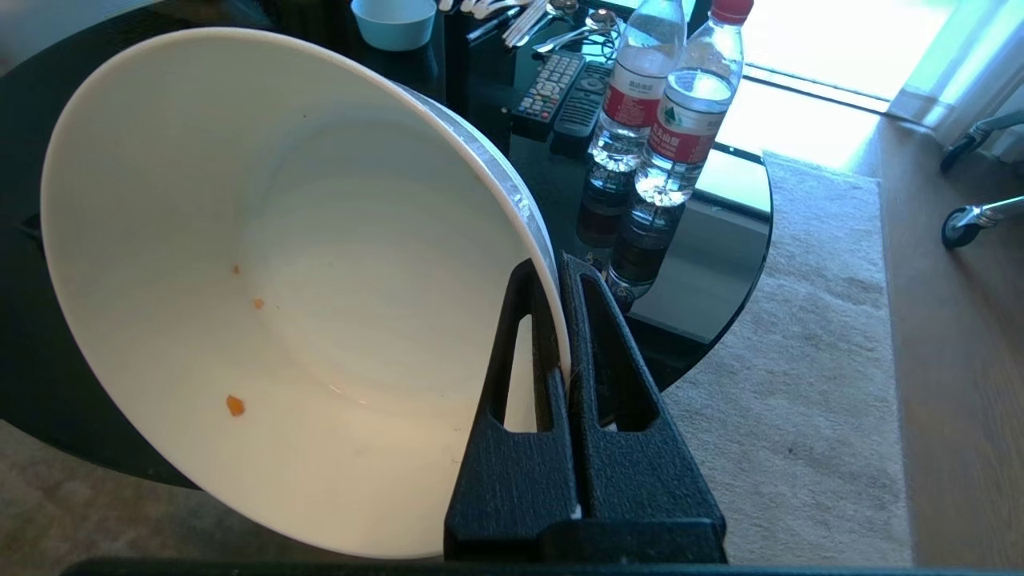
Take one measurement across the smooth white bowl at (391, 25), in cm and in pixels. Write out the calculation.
Physical size ≈ 10.5 cm
Opposite edges: (358, 25), (432, 25)
Size in pixels = 432 - 358 = 74 px
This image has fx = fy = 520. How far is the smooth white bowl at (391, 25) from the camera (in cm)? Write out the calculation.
Distance = focal length · physical size / size in pixels = 520 · 10.5 / 74 = 73.8 cm
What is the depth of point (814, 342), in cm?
102.3
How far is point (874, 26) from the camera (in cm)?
164.5
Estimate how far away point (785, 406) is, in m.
0.924
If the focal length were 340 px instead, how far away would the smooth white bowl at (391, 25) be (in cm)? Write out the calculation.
Distance = focal length · physical size / size in pixels = 340 · 10.5 / 74 = 48.2 cm
